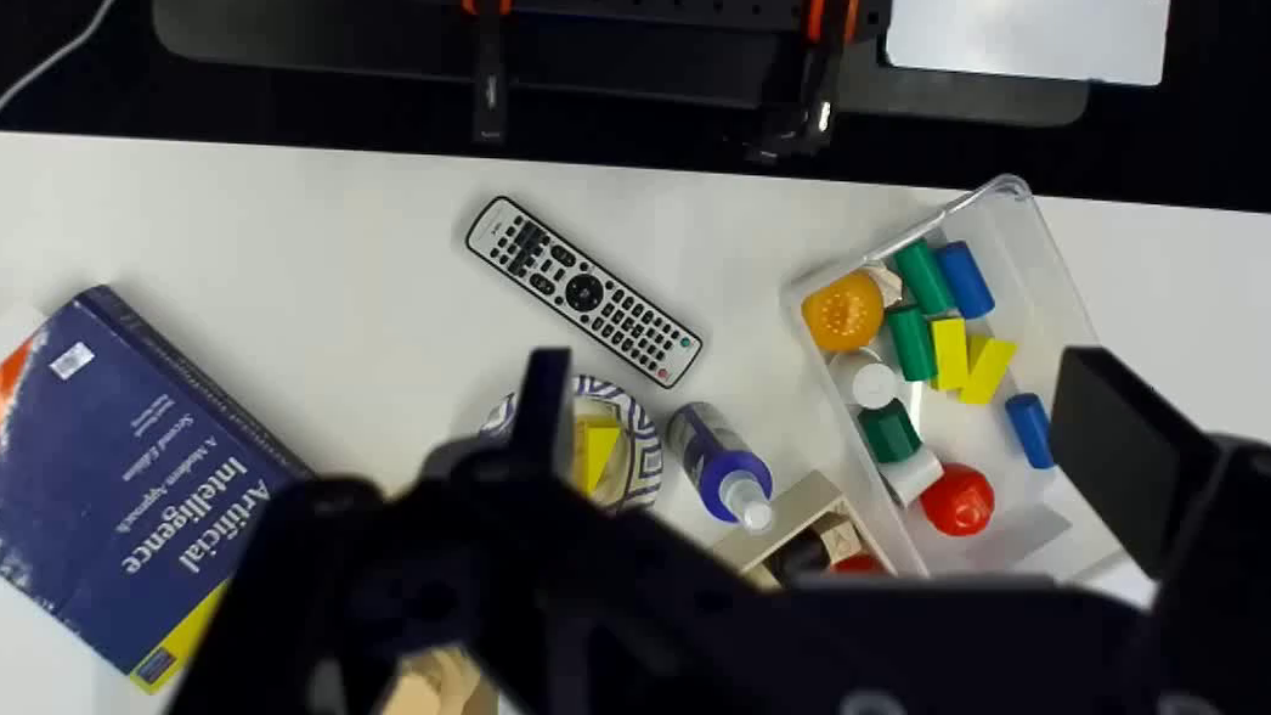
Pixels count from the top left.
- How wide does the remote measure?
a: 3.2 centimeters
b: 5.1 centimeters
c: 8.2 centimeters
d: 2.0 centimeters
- b
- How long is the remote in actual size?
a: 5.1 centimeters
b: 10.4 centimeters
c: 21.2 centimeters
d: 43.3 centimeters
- c
